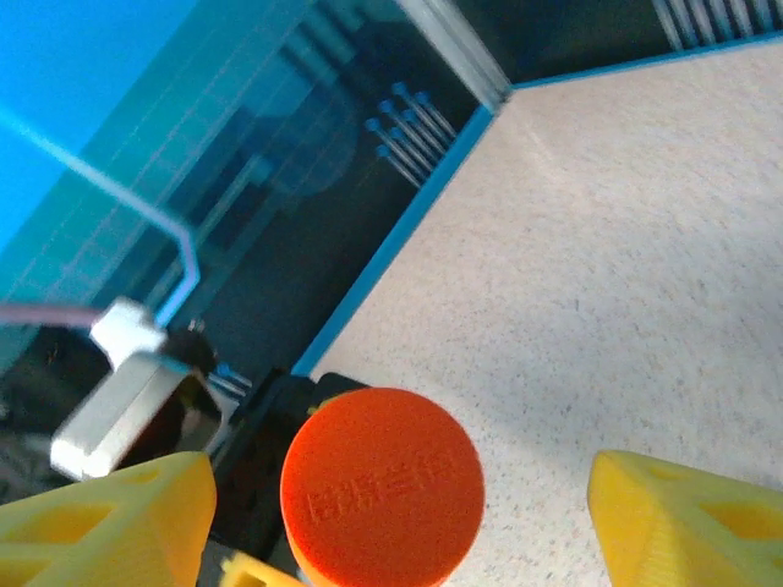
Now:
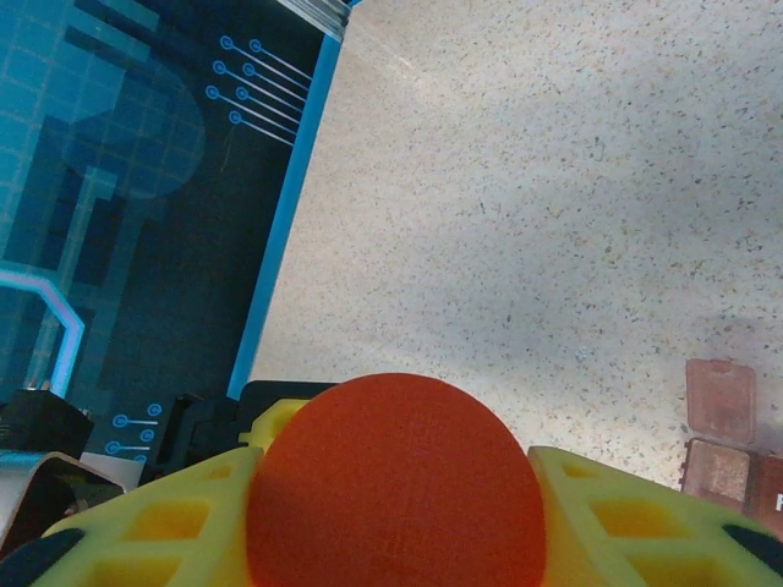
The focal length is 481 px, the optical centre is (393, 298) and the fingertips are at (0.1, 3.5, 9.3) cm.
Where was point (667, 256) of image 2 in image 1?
[733, 408]
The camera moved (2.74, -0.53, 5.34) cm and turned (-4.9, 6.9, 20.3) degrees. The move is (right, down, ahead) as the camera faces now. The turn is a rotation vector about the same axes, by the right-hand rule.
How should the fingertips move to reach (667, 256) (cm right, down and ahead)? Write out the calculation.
In image 1: (733, 408)
Lens distortion: small
With the camera's turn undone = (733, 408) rotated by (4.9, -6.9, -20.3) degrees = (660, 255)
Shift in x = 660 - 667 = -7 px, too small to triangulate
Depth: about 28.4 cm
Right of the camera: about 16.4 cm
Down from the camera: about -2.5 cm
From the fingertips = (right, down, depth) - fingertips = (16.4, -2.5, 28.4) - (0.1, 3.5, 9.3) = (16.3, -6.0, 19.1) cm
If I closed now, would that point be between the fingertips? no
